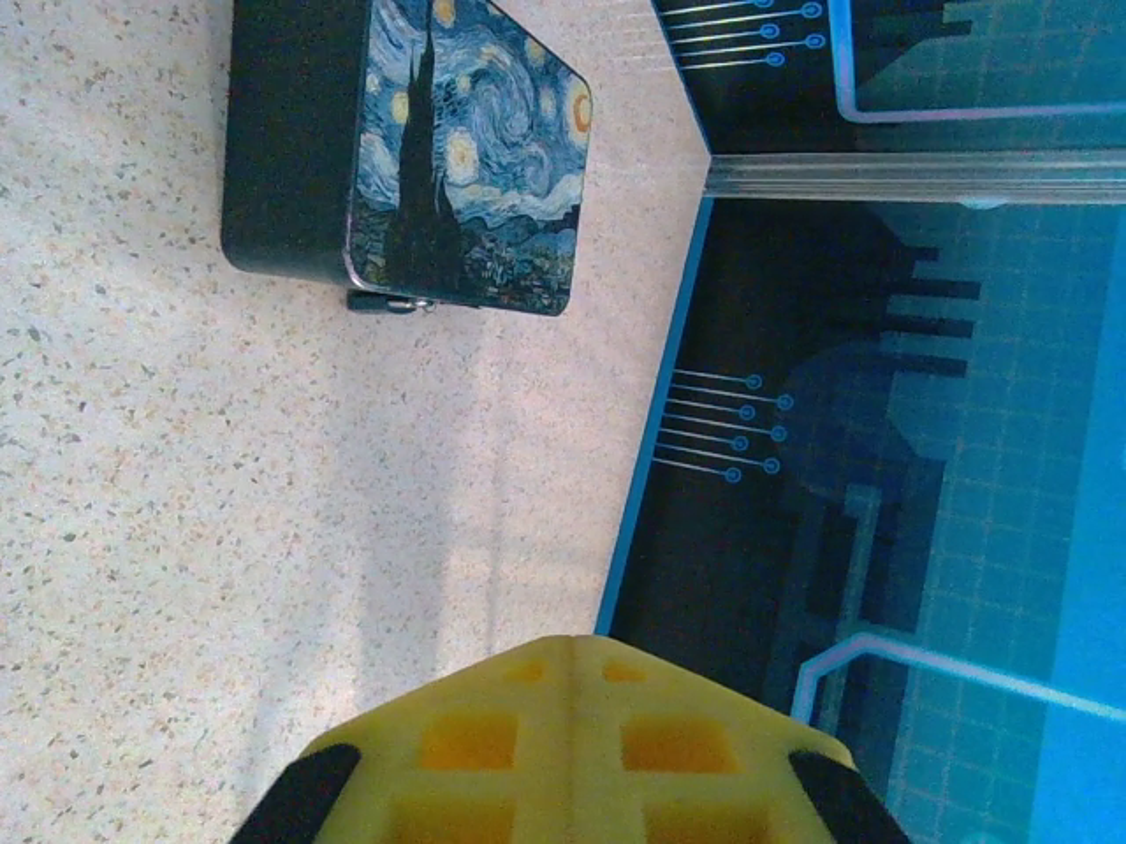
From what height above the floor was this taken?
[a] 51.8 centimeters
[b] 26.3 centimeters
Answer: [b]
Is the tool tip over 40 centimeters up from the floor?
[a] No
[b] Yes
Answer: [a]
